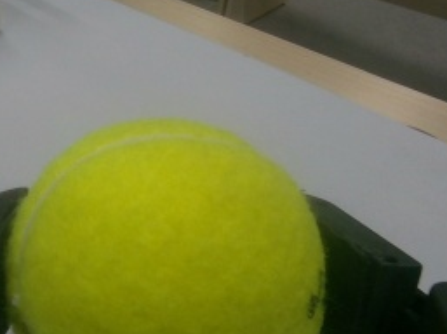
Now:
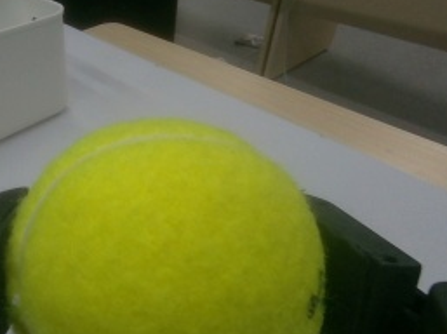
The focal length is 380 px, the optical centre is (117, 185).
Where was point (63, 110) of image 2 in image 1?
out of view
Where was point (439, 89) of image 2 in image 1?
[385, 43]
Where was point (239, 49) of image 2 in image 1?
[199, 1]
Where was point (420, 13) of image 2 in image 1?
out of view
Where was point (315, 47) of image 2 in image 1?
[273, 0]
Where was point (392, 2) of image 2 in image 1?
out of view
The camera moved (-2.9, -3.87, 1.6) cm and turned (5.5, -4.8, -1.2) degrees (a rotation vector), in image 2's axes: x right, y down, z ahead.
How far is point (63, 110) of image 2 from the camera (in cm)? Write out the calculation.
Match in image 1: out of view, so can't triangulate
Depth ≈ 38.0 cm
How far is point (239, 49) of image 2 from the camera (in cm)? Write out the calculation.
Match in image 1: (199, 1)
Lens distortion: small
Corrected for the turn = (199, 1) rotated by (-5.5, 4.8, 1.2) degrees = (232, 43)
Parallax in x = 232 − 239 = -7 px, too small to triangulate
Depth ≈ 203.0 cm
